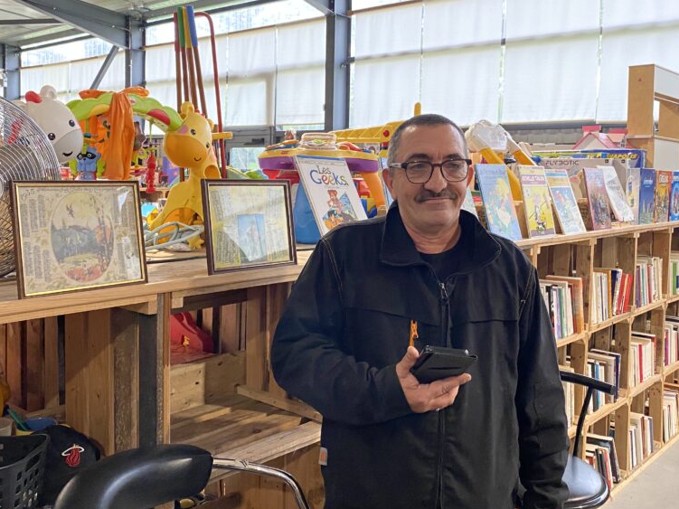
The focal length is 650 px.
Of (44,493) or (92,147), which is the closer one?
(44,493)

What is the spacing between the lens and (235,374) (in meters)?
2.36

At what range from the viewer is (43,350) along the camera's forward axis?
210 centimetres

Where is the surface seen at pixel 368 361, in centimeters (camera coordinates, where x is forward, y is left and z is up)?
(155, -7, -25)

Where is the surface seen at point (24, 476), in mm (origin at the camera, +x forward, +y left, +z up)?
(1449, 679, -478)

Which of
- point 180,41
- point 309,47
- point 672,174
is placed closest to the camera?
point 180,41

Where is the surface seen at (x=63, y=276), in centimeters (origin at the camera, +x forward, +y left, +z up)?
(136, 57, -4)

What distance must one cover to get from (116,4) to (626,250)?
36.9ft

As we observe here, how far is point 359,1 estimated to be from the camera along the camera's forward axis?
9915 millimetres

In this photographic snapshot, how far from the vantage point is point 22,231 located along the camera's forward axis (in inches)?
51.3

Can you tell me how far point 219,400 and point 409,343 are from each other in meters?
1.00

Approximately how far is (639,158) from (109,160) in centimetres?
361

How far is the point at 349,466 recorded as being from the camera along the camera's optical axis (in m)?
1.55

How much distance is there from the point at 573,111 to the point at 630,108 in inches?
142

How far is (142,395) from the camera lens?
1.63 metres

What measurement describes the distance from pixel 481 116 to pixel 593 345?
567 cm

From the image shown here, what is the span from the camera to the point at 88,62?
13630 millimetres

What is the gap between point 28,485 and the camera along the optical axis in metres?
1.47

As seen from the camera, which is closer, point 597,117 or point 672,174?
point 672,174

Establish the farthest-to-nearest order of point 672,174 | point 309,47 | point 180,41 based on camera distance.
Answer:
point 309,47 → point 672,174 → point 180,41

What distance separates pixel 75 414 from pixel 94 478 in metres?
0.53

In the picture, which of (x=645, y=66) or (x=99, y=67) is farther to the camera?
(x=99, y=67)

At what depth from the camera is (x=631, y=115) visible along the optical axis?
4666 mm
